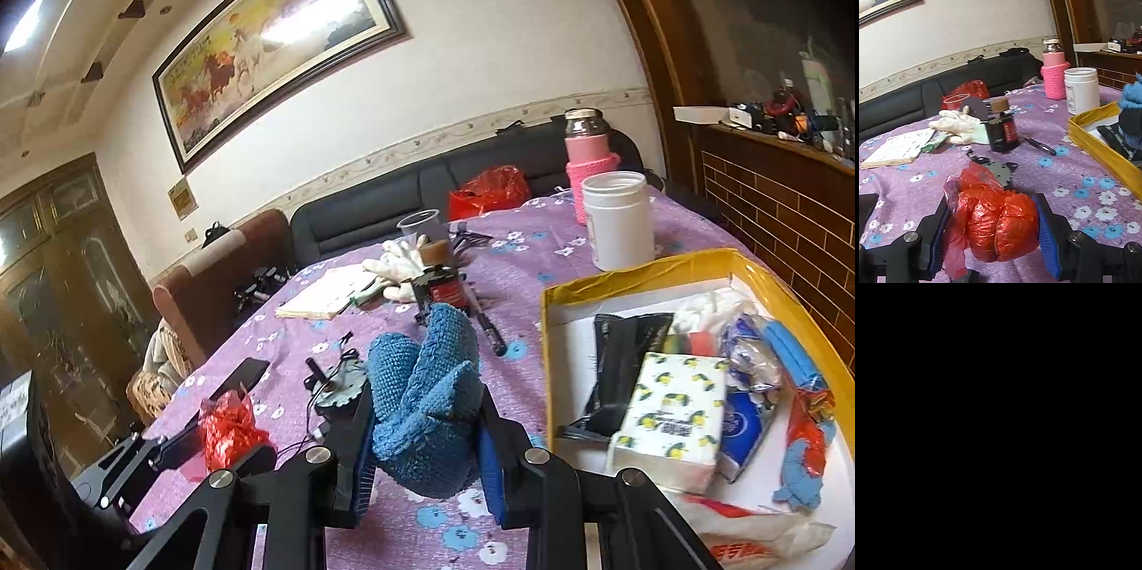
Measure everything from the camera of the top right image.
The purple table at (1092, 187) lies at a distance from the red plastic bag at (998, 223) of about 20cm.
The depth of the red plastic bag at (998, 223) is 10cm.
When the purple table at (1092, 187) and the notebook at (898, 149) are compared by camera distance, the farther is the notebook.
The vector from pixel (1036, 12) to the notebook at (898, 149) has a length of 184cm.
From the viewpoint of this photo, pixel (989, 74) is 153cm away.
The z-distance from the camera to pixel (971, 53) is 163cm.
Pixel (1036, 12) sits 163cm from the camera.
